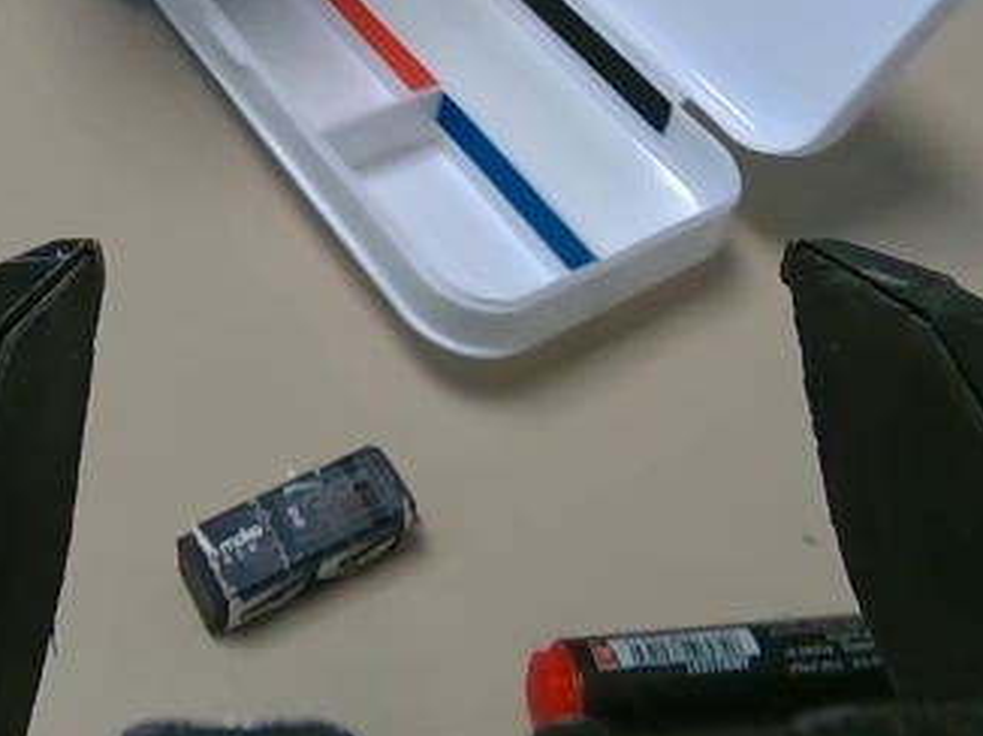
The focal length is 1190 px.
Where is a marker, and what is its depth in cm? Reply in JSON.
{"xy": [767, 668], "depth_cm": 19.8}
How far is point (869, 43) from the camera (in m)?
0.292
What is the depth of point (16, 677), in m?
0.092
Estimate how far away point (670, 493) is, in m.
0.235
